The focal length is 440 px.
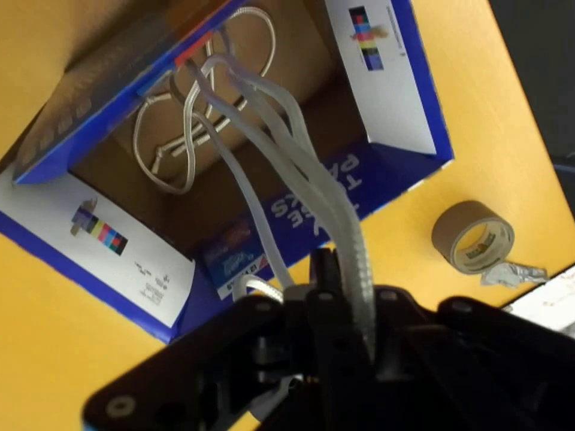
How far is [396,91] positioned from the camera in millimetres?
288

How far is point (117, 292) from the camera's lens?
0.290 m

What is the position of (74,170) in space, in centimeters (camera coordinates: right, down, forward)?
(-15.1, -3.2, 30.2)

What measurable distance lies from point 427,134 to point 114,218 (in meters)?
0.220

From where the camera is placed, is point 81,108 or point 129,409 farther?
point 81,108

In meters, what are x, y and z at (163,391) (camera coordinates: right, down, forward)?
(-0.025, 0.036, 0.087)

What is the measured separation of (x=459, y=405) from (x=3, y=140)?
1.585 ft

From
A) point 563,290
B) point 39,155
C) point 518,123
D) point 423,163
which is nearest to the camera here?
point 39,155

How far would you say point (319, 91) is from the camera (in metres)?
0.483

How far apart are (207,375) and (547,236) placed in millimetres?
712

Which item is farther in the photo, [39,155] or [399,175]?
[399,175]

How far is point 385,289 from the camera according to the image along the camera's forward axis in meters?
0.136

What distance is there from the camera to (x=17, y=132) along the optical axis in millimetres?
426

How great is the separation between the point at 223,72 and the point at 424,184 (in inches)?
11.76

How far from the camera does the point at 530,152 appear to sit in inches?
23.65

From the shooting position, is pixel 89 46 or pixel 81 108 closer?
pixel 81 108

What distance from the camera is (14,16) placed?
38.0 cm

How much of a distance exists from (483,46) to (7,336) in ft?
2.199

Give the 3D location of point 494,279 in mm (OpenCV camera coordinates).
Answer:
(313, 98, 694)

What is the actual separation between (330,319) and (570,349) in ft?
0.182

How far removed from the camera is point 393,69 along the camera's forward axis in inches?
10.93

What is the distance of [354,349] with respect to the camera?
9.7 centimetres

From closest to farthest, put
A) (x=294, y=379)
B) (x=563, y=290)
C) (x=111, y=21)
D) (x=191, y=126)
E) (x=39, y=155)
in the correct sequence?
(x=294, y=379)
(x=39, y=155)
(x=111, y=21)
(x=191, y=126)
(x=563, y=290)
